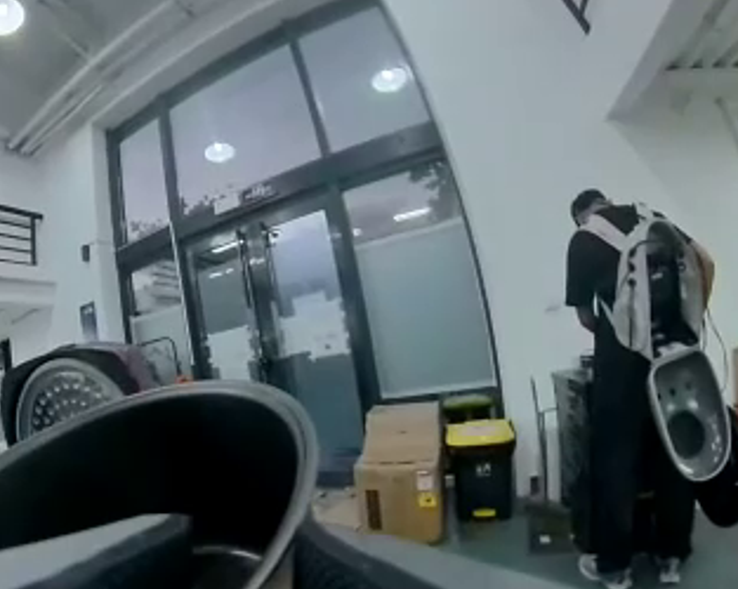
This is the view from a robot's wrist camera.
In this image, the depth of the spot at pixel (71, 396) is roughly 0.3 m.
As the crow flies, the spot at pixel (5, 338) to the pot wall near (192, 448) is 6.1 m.
Relative to the camera, the spot at pixel (5, 338) sits at a depth of 3.4 m.
In camera coordinates, the spot at pixel (126, 27) has a depth of 2.8 m.
The estimated depth of the spot at pixel (357, 314) from the camera is 2.8 m.
